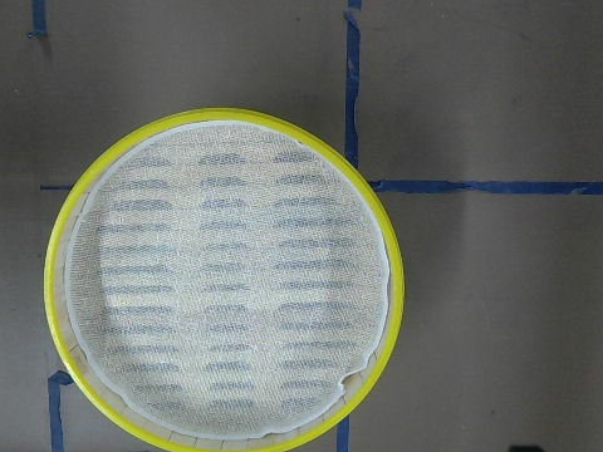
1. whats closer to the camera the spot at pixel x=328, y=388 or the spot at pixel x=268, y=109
It looks like the spot at pixel x=328, y=388 is nearer.
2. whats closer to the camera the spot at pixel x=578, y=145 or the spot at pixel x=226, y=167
It looks like the spot at pixel x=226, y=167 is nearer.
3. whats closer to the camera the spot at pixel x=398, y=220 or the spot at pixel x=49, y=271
It looks like the spot at pixel x=49, y=271 is nearer.
